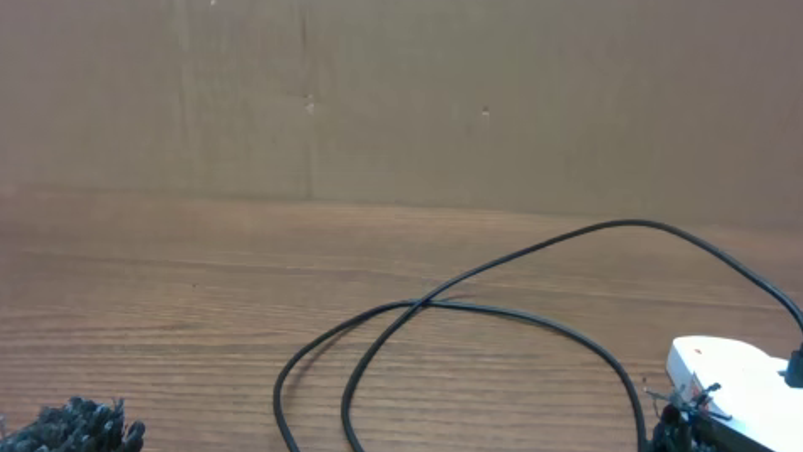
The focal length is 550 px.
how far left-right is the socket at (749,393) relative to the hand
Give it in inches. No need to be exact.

It's 7 in to the right.

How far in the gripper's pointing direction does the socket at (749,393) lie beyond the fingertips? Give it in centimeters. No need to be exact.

Looks like 15 cm.

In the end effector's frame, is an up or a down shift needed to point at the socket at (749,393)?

It's down in the gripper's frame.

